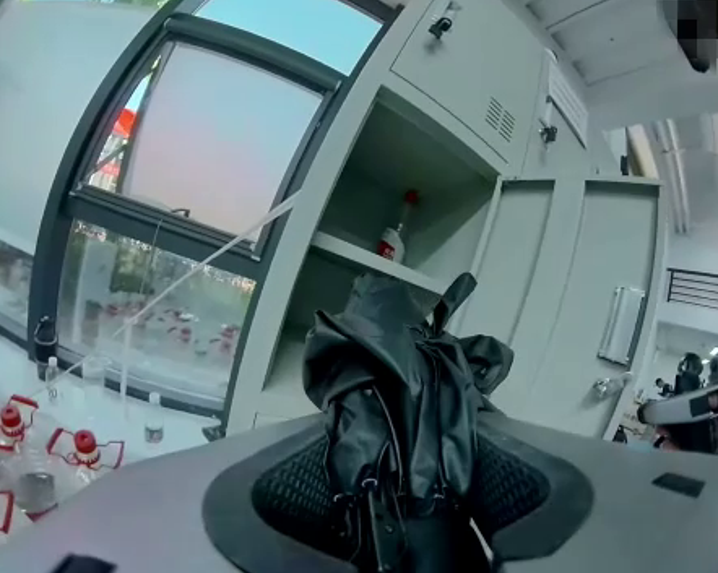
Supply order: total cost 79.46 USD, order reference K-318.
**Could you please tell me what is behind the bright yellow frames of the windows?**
The window frames are actually dark grey rather than yellow, and greenery can be seen through the lower glass.

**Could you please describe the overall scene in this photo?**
The photo shows a tilted indoor view of a pale metal cabinet with an open door, next to dark-framed windows. Something covered in wrinkled, shiny black material is in the foreground, in front of the cabinet. Several clear containers with red caps and handles are gathered at the lower left.

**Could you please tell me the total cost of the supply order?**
79.46 USD

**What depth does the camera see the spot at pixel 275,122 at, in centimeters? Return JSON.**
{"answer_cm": 98.6}

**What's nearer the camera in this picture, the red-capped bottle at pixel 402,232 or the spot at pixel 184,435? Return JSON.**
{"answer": "red-capped bottle at pixel 402,232"}

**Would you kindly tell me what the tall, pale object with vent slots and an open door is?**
It is a metal storage cabinet.

